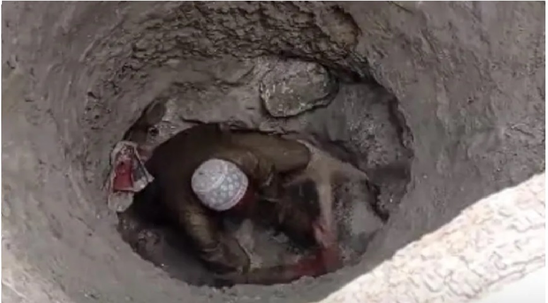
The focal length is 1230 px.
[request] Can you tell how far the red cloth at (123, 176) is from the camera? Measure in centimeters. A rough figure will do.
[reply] 442 centimetres
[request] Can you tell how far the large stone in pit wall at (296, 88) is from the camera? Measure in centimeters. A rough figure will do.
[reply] 453 centimetres
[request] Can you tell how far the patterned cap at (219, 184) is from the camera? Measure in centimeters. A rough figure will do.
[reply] 441 centimetres
